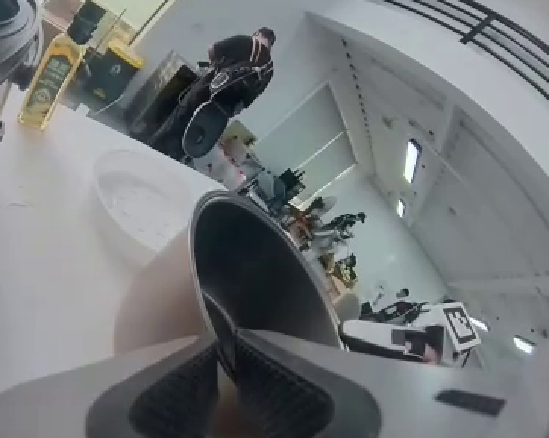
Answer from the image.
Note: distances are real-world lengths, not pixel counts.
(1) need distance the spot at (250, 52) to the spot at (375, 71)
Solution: 215 centimeters
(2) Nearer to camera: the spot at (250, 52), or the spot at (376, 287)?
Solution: The spot at (250, 52)
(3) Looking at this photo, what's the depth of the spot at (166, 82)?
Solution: 161 centimeters
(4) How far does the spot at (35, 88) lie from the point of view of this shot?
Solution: 17 centimeters
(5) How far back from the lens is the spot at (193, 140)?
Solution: 163 centimeters
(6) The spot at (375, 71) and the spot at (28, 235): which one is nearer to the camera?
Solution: The spot at (28, 235)
